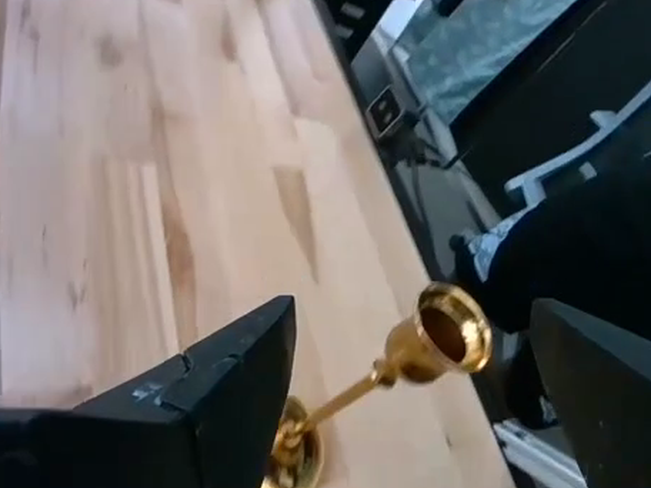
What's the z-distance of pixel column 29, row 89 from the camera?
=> 32.5 cm
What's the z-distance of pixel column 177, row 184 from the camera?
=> 34.4 cm
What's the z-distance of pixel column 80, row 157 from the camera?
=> 31.6 cm
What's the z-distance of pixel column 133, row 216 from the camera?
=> 31.2 cm
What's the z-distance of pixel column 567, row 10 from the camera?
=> 193.9 cm
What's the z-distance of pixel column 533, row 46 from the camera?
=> 206.6 cm
